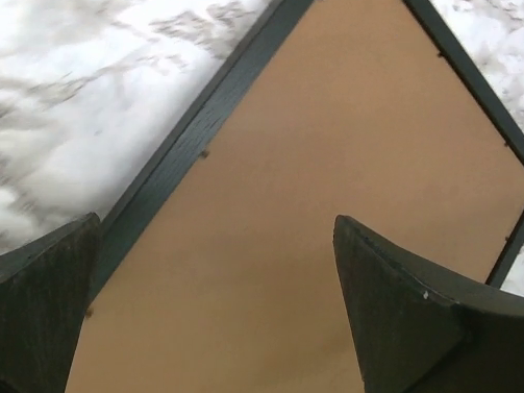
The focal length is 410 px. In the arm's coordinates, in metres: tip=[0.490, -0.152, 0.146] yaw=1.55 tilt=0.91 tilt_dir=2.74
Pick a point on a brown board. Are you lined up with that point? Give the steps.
Brown board: pixel (218, 319)
Spot straight below the gripper: (149, 196)
Offset right in the picture ≈ 0.047 m
Offset up in the picture ≈ -0.085 m
Picture right, in the arm's axes = (cos(yaw), sin(yaw)) = (cos(1.55), sin(1.55)) = (0.021, 1.000)
Picture up, in the arm's axes = (-sin(yaw), cos(yaw)) = (-1.000, 0.021)
Move = offset right × picture right + offset up × picture up = 0.047 × (0.021, 1.000) + (-0.085) × (-1.000, 0.021) = (0.086, 0.045) m
New position = tip + move = (0.490, -0.152) + (0.086, 0.045) = (0.576, -0.107) m
Length of the move = √(0.086² + 0.045²) = 0.097 m
Lined up (within 0.02 m)? 0.097 ≥ 0.02, so no
